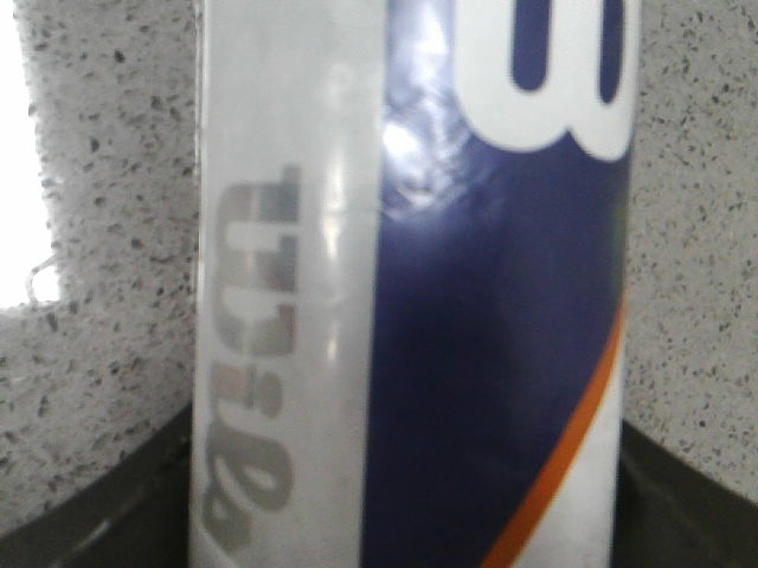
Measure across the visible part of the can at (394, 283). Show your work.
Actual size ≈ 5.9 cm
Edges: (199, 279), (622, 288)
Size in the image = √((622 − 199)² + (288 − 279)²) = 423 px
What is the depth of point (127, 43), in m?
0.123
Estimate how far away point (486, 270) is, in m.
0.072
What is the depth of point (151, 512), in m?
0.078
